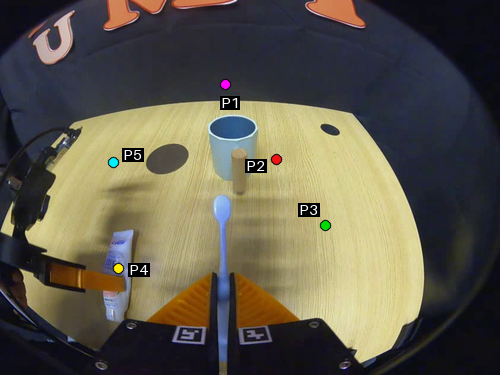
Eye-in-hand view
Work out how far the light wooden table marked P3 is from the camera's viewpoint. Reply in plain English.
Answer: 28.3cm.
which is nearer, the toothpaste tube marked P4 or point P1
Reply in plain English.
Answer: the toothpaste tube marked P4
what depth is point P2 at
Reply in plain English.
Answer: It's 37.8cm away.
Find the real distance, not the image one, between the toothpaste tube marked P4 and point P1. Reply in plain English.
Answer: It's about 55.8cm.
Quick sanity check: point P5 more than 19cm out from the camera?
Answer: Yes
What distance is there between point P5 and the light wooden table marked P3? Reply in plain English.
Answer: The distance is about 46.4cm.
